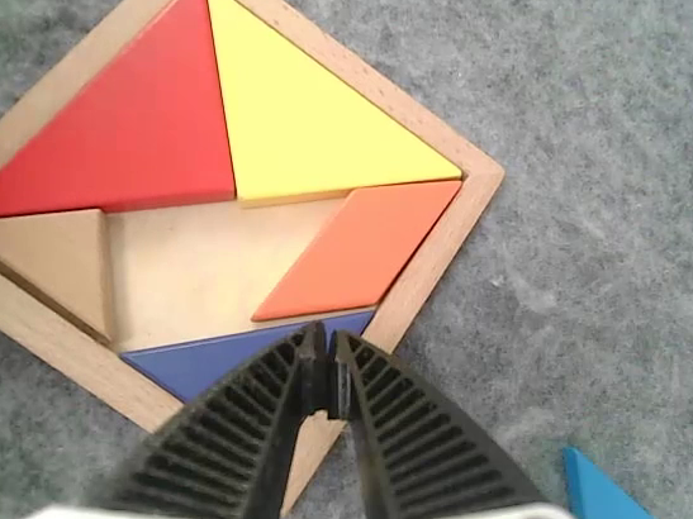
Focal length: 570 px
the spot at pixel [473, 270] vs the spot at pixel [79, 119] depth delta - 24 mm
sensor-to-spot at pixel [233, 265] distance - 164 mm
the spot at pixel [217, 181] observed depth - 161 mm
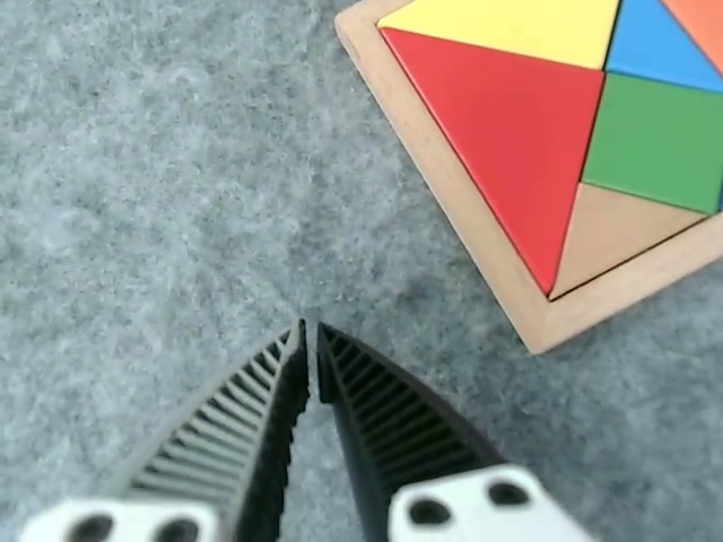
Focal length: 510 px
the spot at pixel [484, 378] vs the spot at pixel [339, 369] depth delta - 31 mm
sensor-to-spot at pixel [346, 346] distance - 123 mm
the spot at pixel [37, 246] observed depth - 169 mm
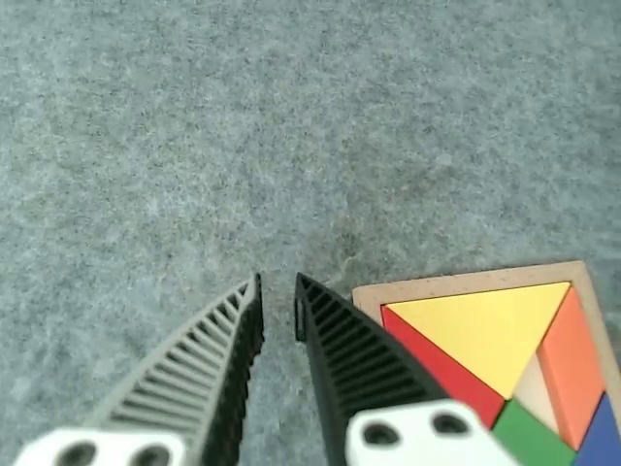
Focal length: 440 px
sensor-to-spot at pixel [340, 331] distance - 106 mm
the spot at pixel [60, 206] observed depth - 207 mm
